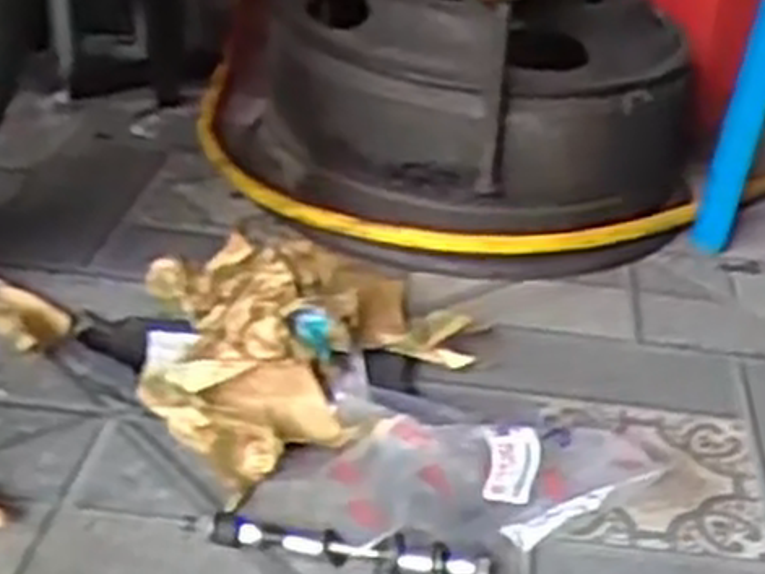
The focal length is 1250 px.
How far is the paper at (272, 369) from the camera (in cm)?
84.1
